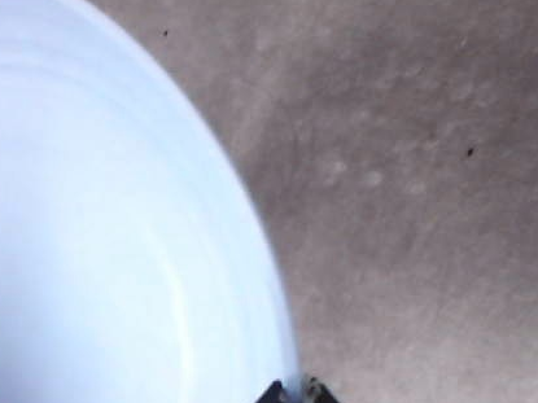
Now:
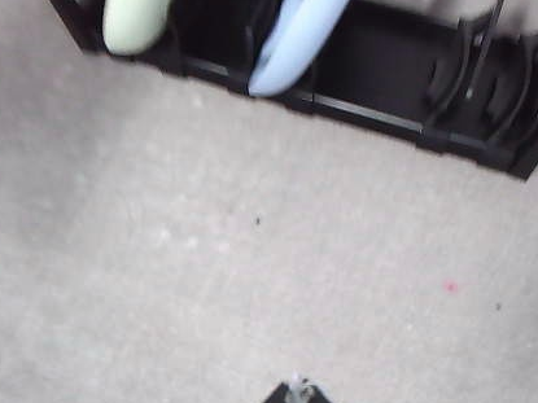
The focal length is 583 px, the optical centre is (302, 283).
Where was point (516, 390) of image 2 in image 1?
out of view
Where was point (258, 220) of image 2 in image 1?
[470, 151]
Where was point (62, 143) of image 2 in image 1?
[213, 33]
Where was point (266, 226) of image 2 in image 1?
[481, 159]
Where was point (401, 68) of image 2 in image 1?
out of view
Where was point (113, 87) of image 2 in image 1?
out of view
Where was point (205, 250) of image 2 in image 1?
[392, 193]
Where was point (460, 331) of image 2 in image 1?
out of view
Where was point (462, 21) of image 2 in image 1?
out of view
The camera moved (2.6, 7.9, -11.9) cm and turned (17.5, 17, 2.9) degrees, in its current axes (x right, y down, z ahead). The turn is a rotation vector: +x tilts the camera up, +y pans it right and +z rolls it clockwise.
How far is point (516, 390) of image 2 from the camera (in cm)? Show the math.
Match in image 1: out of view, so can't triangulate
Depth ≈ 41.9 cm
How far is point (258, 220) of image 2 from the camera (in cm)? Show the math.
Match in image 1: (470, 151)
Lens distortion: small
With the camera's turn undone = (470, 151) rotated by (-17.5, -17, -2.9) degrees = (288, 331)
Parallax in y = 331 - 220 = 111 px
Pixels from centre = 331 - 283 = 48 px
Depth = (focal length * move down - pixels from centre * move ahead) / parallax = (583 * 7.9 - 48 * (-11.9)) / 111 = (4605.7 - (-571.2)) / 111 = 5176.9 / 111 = 46.6 cm
